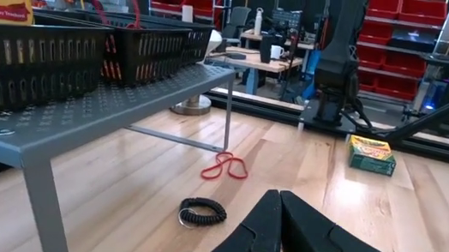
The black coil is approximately 5.1 cm in width.
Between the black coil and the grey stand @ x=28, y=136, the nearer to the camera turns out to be the grey stand.
